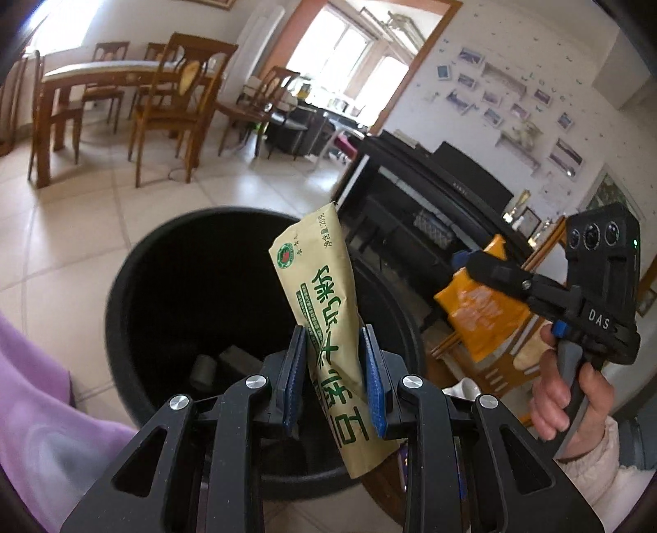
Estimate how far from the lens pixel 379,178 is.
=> 1628 mm
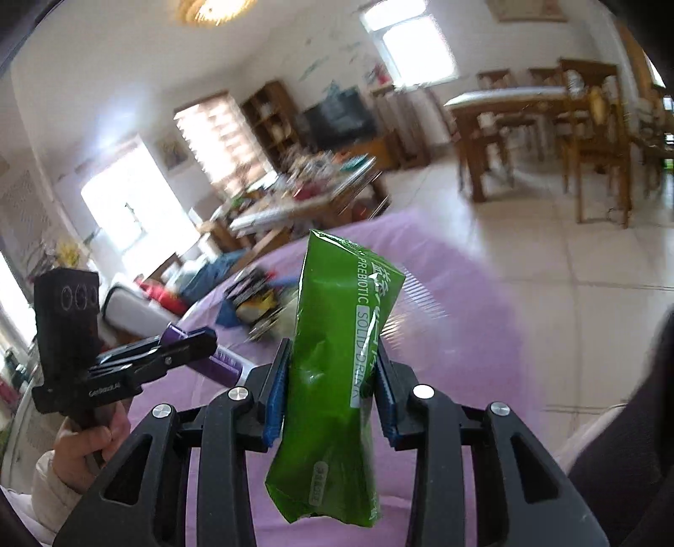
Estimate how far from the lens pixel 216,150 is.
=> 3275 mm
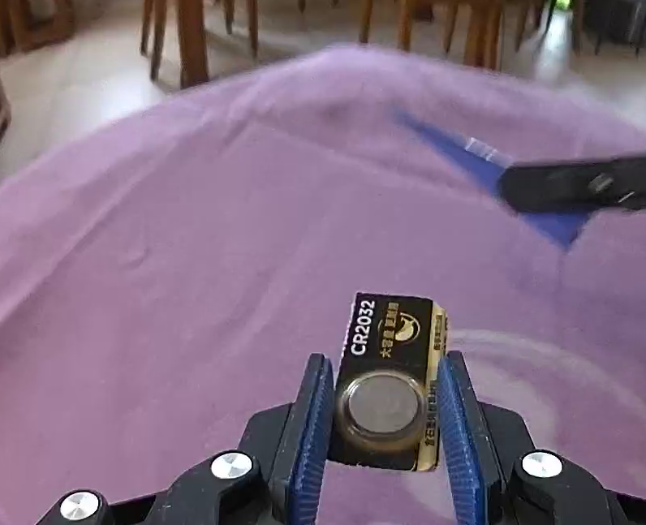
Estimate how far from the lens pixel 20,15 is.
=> 2280 mm
